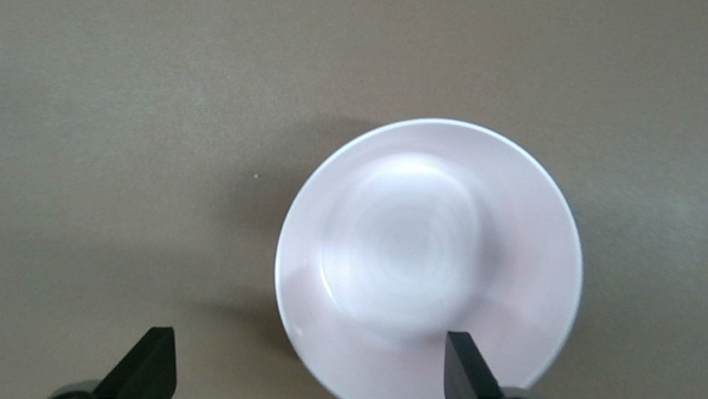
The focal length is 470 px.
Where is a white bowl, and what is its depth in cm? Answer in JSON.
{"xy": [429, 230], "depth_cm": 22.3}
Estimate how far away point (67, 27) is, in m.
0.22
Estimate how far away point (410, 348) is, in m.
0.22
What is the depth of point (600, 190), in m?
0.23
